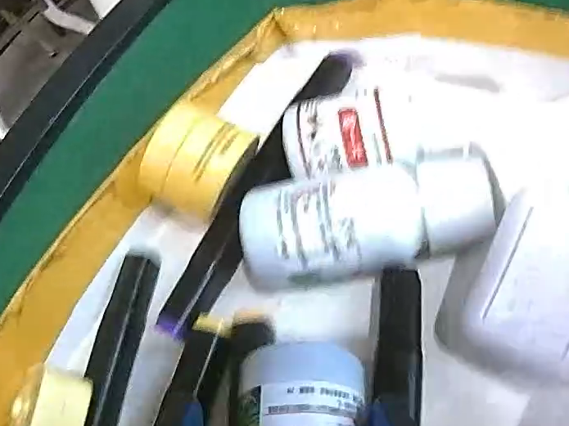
Query: If this photo were mirrored left to right, would the tape roll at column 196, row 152 end up on the right half?
Result: yes
Query: Counting items across the picture from one side, which side, left or right, should you count from for the white bottle at column 337, row 226 to be counted after the tape roll?
Result: left
Query: If the image is covered over from the bottom upward, is the tape roll hidden before the white bottle at column 337, row 226?
Result: no
